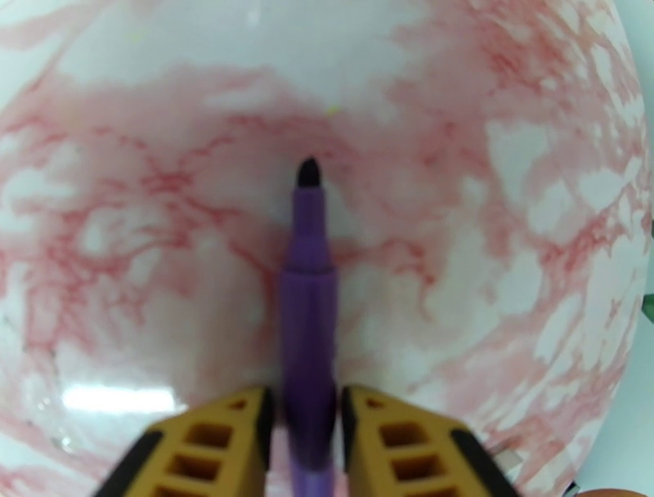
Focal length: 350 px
Out of the uncapped purple marker at (x=309, y=311) and the point at (x=553, y=396), the one further from the camera is the point at (x=553, y=396).
Comparing how far the point at (x=367, y=345) and the point at (x=257, y=437) are from the camera, the farther is the point at (x=367, y=345).
The point at (x=269, y=445) has a depth from the camera of 8.2 centimetres.
The distance from the camera to the point at (x=179, y=311) is 8.4 centimetres.
Measured from the camera, the point at (x=264, y=354) is 9.1 centimetres away.
Measured in 3D, the distance from the point at (x=264, y=354) to the uncapped purple marker at (x=309, y=311) is 2.5 centimetres.
